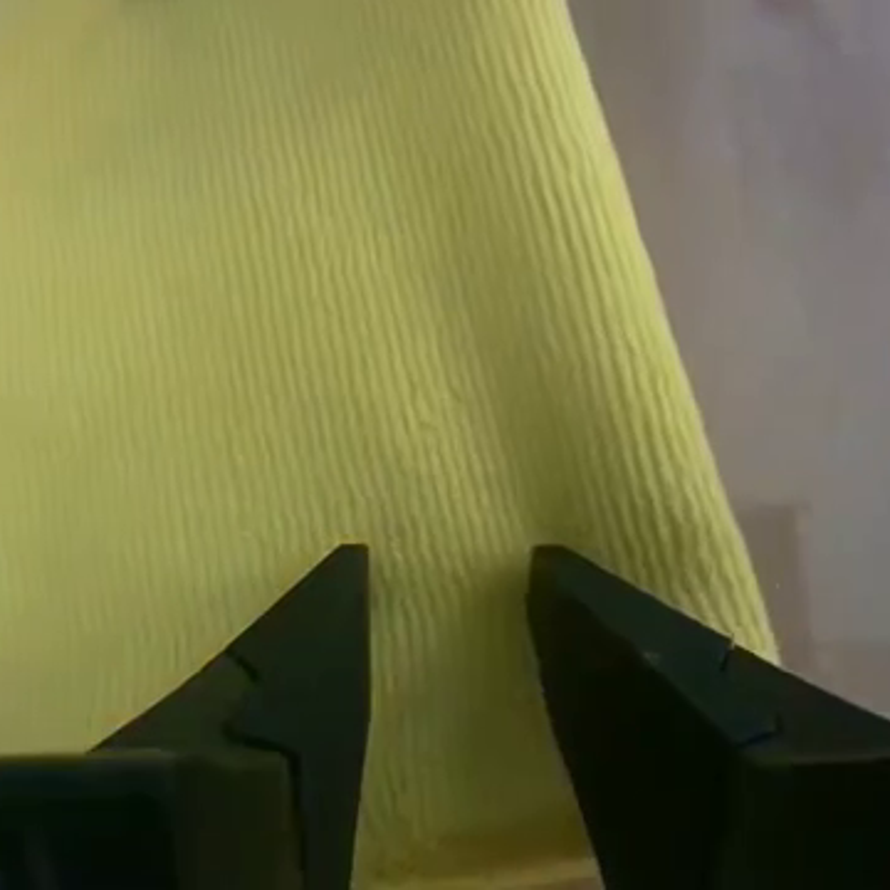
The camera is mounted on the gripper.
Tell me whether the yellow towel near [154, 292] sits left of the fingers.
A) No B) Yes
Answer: B)
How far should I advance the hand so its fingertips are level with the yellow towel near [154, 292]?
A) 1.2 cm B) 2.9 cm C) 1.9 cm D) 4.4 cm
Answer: B)
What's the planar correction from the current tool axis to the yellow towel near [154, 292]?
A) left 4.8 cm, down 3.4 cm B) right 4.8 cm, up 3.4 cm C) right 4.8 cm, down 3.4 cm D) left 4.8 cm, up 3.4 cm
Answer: D)
